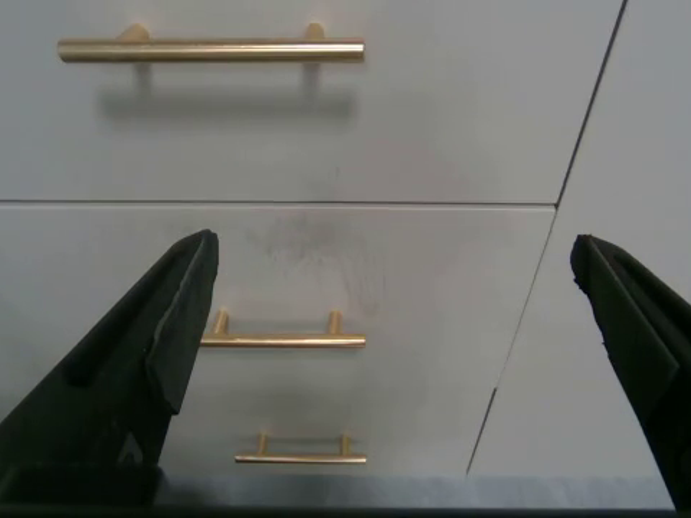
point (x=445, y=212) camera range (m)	0.34
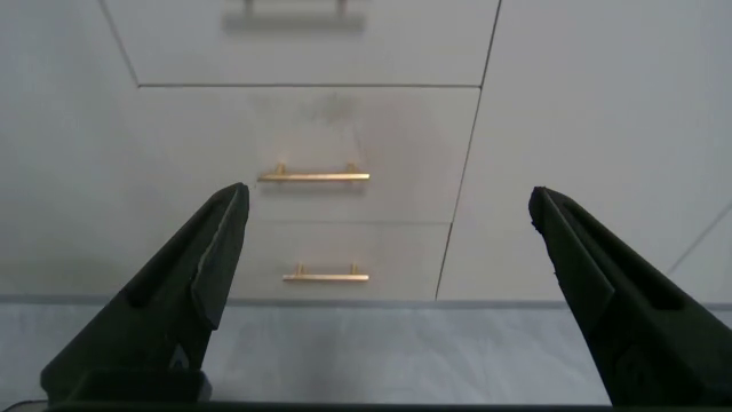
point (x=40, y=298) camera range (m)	0.88
